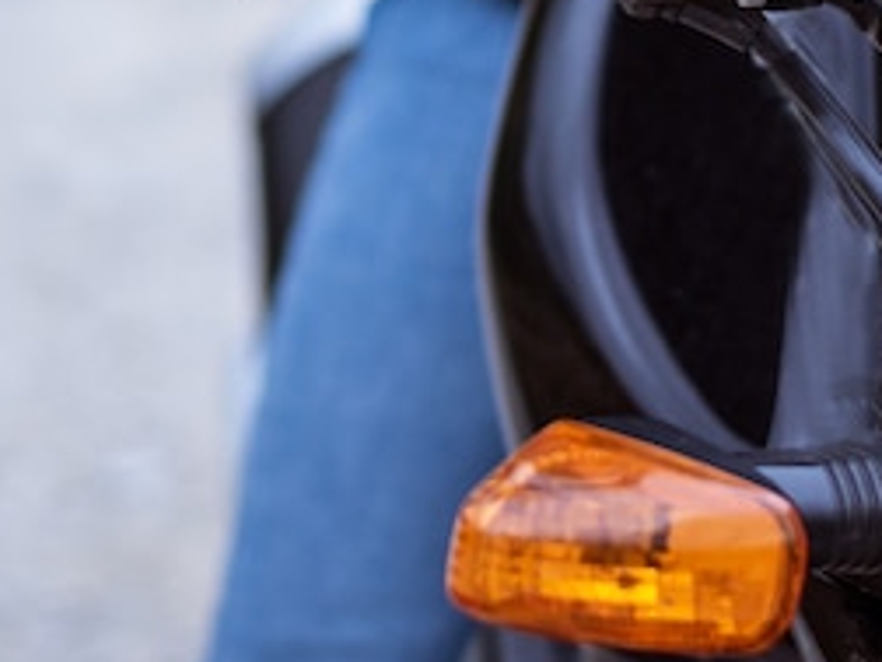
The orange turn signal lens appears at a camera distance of 73 centimeters.
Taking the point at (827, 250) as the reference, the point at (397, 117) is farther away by 27 centimeters.
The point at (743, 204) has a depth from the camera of 95 centimeters.
